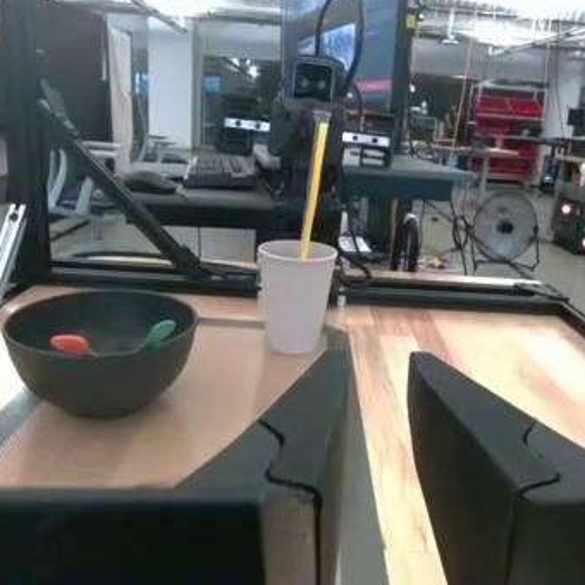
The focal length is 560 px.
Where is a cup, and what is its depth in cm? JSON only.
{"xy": [296, 277], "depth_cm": 56.3}
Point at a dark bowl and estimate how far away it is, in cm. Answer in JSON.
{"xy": [105, 384], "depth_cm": 41.0}
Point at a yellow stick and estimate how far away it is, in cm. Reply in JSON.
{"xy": [322, 126], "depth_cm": 50.8}
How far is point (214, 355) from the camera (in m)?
0.581
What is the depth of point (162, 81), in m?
4.708
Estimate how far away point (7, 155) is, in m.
0.687
